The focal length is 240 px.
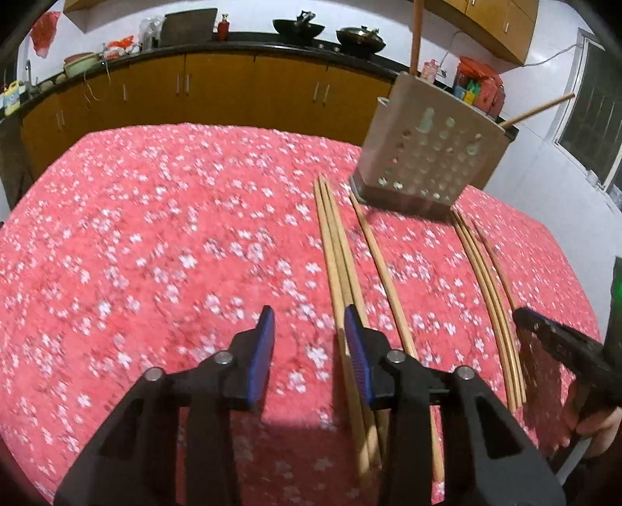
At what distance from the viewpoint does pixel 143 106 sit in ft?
3.027

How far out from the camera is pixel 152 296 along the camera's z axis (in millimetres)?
130

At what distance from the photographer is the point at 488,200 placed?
387 millimetres

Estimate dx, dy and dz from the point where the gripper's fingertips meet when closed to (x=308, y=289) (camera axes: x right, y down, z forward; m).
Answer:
(-0.001, -0.011, 0.033)

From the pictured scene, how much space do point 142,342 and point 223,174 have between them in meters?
0.182

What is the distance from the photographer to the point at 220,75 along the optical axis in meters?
0.915

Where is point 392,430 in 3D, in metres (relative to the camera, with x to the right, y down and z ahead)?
(0.022, 0.048, 0.049)

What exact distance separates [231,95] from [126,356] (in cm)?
132.2

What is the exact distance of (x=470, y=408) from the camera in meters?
0.048

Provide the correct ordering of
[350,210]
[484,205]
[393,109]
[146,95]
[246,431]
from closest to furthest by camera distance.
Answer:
1. [246,431]
2. [393,109]
3. [350,210]
4. [484,205]
5. [146,95]

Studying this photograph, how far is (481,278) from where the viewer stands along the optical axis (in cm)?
20.9

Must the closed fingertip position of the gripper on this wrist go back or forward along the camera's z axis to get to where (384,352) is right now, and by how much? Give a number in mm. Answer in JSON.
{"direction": "back", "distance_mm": 49}

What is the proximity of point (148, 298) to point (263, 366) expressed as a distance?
3.91 inches

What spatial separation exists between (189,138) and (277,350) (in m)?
0.295

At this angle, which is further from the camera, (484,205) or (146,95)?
(146,95)

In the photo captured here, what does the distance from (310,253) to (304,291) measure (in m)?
0.035

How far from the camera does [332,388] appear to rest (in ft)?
0.397

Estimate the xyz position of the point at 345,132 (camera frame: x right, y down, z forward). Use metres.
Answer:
(0.206, -0.709, 1.261)

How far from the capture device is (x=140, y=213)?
171 mm

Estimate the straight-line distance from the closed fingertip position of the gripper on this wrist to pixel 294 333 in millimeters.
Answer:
19

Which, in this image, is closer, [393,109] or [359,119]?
[393,109]

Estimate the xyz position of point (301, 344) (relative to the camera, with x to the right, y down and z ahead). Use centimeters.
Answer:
(-0.5, 5.4, 13.6)

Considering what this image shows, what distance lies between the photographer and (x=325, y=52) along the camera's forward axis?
0.931m

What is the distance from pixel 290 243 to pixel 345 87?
1.248 meters

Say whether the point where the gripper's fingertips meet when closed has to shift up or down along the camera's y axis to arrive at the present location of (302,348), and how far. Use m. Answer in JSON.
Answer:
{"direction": "down", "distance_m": 0.021}

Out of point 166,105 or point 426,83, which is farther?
point 166,105

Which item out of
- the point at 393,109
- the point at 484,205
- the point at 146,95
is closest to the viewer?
the point at 393,109
